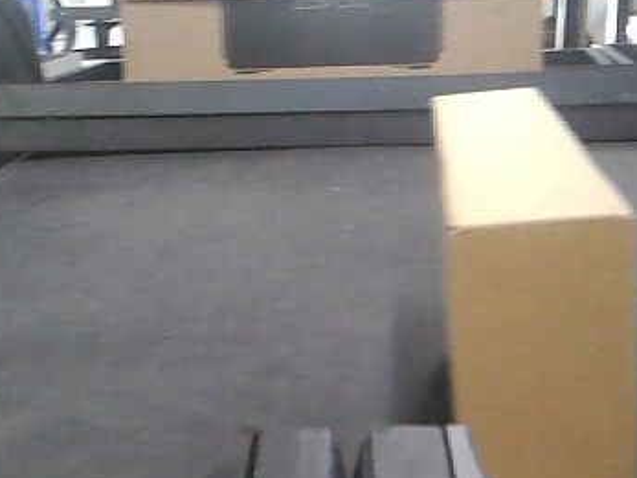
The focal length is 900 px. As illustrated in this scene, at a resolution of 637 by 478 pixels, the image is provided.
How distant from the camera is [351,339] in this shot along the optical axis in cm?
53.0

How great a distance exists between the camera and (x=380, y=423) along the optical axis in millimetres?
437

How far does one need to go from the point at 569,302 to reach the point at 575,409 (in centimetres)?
3.5

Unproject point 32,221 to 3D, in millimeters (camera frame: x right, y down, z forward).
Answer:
(-252, -16, 800)

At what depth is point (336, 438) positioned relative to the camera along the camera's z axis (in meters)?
0.429

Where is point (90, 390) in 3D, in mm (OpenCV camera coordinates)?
(-122, 81, 490)

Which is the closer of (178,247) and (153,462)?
(153,462)

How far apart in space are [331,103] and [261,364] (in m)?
0.486

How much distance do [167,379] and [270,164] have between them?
1.542 ft

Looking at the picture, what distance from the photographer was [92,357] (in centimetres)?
53.0

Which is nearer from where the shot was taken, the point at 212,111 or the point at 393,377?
the point at 393,377

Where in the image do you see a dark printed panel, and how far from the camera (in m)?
(333, 32), 0.941 m

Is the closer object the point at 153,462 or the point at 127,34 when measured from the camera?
the point at 153,462

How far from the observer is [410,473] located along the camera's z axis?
4.15 inches

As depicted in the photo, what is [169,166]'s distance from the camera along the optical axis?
3.152 ft

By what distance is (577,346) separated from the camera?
257mm

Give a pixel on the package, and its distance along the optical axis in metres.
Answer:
[538, 344], 0.257 metres

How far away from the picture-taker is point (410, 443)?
0.111 meters

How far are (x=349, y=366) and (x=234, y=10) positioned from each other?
553 millimetres
